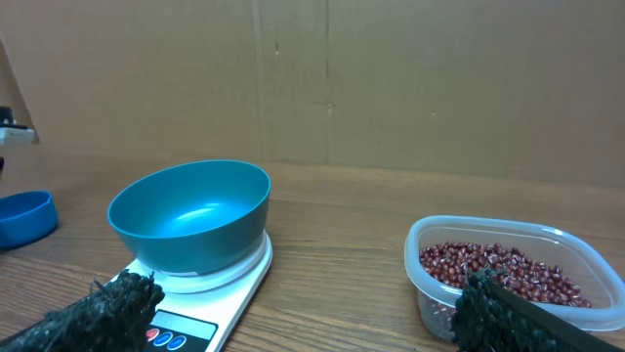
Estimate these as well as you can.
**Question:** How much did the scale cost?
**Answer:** I can't tell the scale's price from the photo.

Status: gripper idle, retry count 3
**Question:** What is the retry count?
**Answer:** The retry count is 3.

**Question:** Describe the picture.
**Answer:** A blue bowl sits on a white digital scale on a wooden table, with a clear container of small dark red beads or beans to the right, a small blue container at the left edge, and dark gripper fingers in the foreground.

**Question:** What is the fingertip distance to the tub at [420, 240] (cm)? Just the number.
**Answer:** 24.7

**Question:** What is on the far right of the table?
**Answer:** A clear plastic container

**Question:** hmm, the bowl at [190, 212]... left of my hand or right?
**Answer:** left

